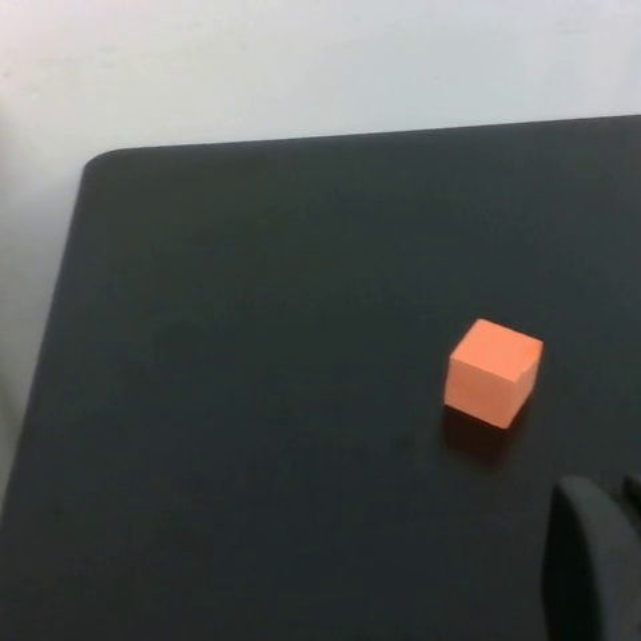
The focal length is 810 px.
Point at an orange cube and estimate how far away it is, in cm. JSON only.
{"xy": [496, 373], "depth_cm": 41.7}
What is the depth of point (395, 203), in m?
0.595
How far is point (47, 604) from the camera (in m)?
0.362
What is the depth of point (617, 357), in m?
0.466
